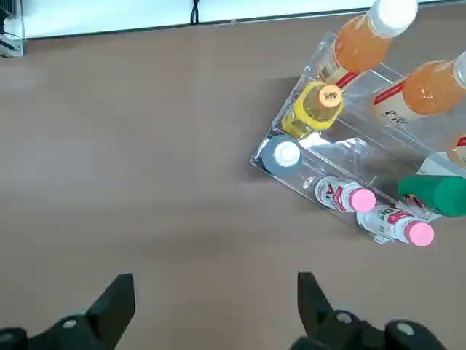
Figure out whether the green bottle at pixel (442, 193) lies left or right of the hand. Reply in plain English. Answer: The green bottle at pixel (442, 193) lies to the gripper's right.
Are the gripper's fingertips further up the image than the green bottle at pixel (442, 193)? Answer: No.
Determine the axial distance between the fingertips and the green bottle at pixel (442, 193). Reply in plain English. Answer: The fingertips would draw level with the green bottle at pixel (442, 193) after a forward move of 11.0 inches.
